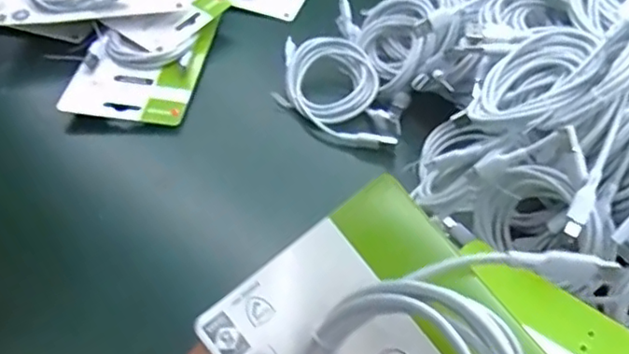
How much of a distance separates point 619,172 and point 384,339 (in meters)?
0.199

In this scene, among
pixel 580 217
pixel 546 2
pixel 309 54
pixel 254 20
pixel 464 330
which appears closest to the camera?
pixel 464 330

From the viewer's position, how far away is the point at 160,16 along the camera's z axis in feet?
1.885

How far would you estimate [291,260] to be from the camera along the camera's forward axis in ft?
0.816

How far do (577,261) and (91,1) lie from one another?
47.6cm

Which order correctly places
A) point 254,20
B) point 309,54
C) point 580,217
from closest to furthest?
point 580,217
point 309,54
point 254,20

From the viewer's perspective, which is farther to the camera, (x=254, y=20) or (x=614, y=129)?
(x=254, y=20)

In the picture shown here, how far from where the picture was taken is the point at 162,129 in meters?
0.525

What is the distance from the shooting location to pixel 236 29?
2.025ft

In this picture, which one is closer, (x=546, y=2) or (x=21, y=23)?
(x=546, y=2)

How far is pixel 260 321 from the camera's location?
9.44 inches

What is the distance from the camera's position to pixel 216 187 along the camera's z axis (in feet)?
2.018

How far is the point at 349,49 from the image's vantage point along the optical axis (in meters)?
0.547

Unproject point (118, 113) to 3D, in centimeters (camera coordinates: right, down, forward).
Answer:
(-16.0, -5.2, 51.9)

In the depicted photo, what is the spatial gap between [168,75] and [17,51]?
0.508 ft

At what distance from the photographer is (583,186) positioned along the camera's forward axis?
34.4 cm

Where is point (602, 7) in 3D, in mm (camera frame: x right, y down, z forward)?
(204, -120, 433)

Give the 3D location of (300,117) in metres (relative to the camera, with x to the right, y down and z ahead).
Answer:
(-0.012, -0.051, 0.533)

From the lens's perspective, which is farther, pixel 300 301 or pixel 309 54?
pixel 309 54

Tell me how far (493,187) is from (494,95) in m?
0.071

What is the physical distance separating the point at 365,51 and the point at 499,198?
21.5 cm

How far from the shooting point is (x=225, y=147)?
1.830 feet

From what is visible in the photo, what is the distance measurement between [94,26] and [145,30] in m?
0.052
